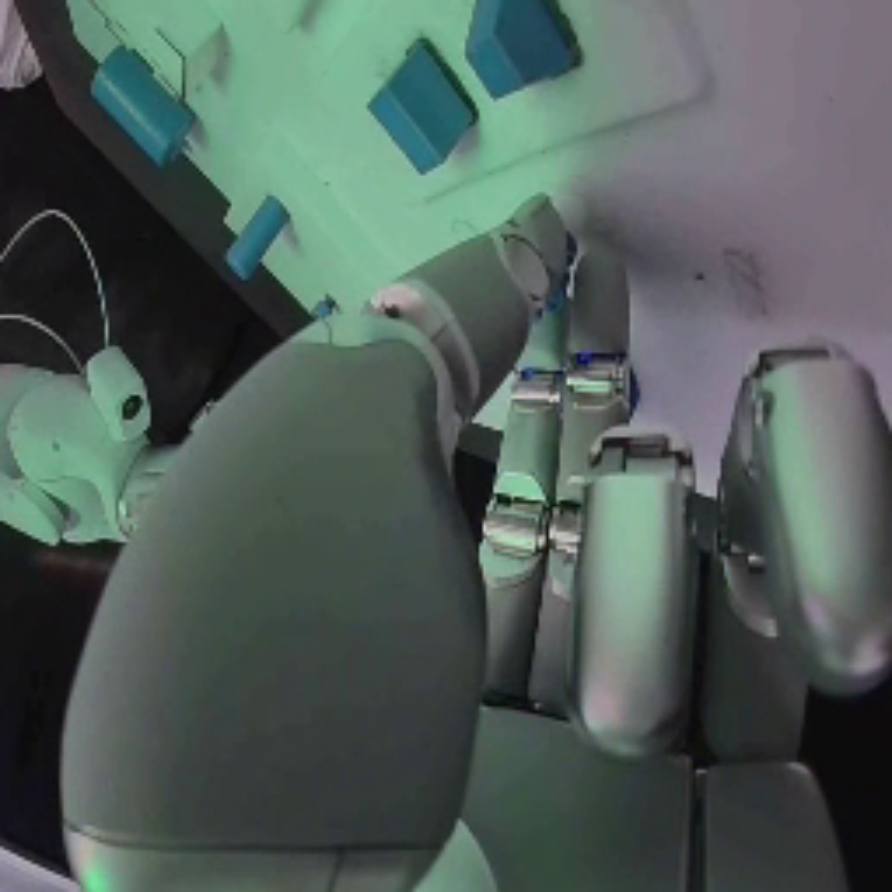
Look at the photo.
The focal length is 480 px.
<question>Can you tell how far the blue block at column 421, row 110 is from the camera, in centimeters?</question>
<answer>Approximately 10.7 cm</answer>
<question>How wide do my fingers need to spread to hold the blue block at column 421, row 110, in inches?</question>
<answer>Approximately 0.8 in</answer>
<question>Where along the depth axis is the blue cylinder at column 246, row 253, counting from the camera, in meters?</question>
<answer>Approximately 0.229 m</answer>
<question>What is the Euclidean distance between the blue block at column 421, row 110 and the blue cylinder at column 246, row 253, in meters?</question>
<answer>Approximately 0.154 m</answer>
